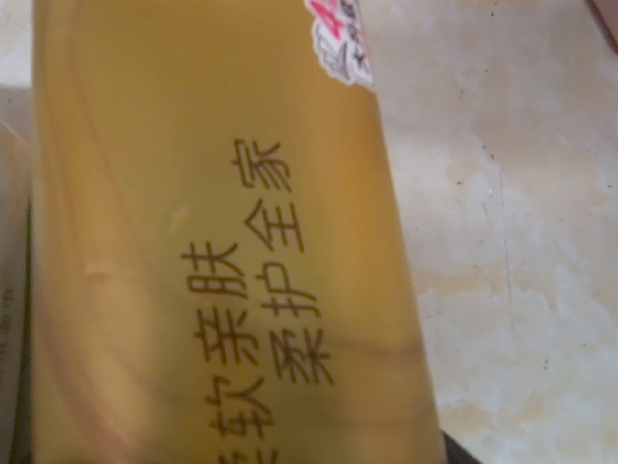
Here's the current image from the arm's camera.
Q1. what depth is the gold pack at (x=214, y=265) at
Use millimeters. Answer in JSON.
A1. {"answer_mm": 61}

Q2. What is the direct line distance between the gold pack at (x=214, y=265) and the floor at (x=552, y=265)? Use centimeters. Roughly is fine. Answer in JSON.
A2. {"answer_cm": 18}

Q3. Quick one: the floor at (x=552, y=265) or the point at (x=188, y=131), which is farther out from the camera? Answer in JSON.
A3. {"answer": "floor at (x=552, y=265)"}

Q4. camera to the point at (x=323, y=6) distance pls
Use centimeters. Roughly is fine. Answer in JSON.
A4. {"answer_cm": 8}

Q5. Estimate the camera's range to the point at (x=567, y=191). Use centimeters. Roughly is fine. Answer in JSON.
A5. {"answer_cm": 20}

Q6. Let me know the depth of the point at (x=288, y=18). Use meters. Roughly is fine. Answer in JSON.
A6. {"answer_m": 0.08}

